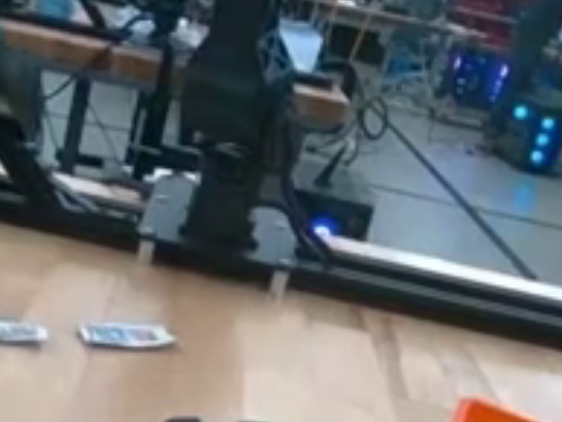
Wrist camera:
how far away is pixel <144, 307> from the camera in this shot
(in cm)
~69.1 centimeters.
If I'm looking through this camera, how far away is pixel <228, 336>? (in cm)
~67.3 centimeters.
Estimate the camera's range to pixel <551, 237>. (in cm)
~368.6 centimeters.
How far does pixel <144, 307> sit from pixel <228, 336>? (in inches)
~2.7 inches.
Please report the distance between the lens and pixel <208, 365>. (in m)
~0.620 meters.
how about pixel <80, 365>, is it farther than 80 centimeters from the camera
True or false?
False.
